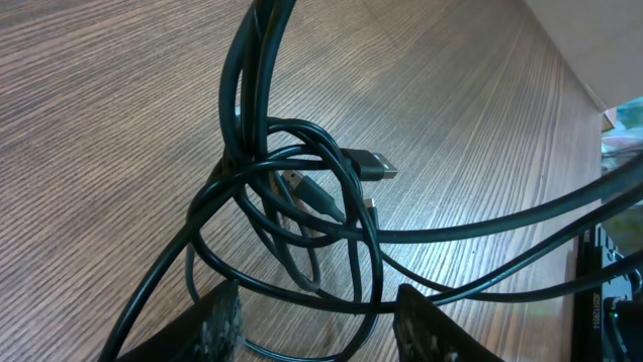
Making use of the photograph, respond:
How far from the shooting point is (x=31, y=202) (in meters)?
0.147

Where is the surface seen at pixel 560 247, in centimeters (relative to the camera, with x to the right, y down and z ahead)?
(30.1, 8.4, 40.8)

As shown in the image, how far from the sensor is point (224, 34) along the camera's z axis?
0.232m

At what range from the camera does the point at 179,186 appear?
18.3 centimetres

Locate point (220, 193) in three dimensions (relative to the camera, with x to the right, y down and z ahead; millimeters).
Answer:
(-29, 4, 96)

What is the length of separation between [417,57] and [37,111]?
1.096ft

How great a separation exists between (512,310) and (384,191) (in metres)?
0.182

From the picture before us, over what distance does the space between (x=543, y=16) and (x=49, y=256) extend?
2.780 feet

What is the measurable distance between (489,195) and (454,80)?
143mm

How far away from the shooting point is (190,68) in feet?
0.689

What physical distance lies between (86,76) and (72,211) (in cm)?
7.5

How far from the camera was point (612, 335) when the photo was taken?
1.113 feet

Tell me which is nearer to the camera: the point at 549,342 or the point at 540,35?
the point at 549,342

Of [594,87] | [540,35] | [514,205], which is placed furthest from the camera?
[594,87]

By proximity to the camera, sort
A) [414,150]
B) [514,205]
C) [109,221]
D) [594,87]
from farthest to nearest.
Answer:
[594,87], [514,205], [414,150], [109,221]

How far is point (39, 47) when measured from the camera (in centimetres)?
16.8

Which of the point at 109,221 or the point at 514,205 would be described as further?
the point at 514,205

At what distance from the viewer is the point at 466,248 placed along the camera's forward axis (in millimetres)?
304

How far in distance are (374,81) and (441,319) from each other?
0.877 feet

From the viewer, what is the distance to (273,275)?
0.645ft

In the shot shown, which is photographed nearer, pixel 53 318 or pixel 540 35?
pixel 53 318

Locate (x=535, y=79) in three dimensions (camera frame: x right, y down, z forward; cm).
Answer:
(35.8, -17.0, 54.3)

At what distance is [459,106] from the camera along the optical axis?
1.237ft
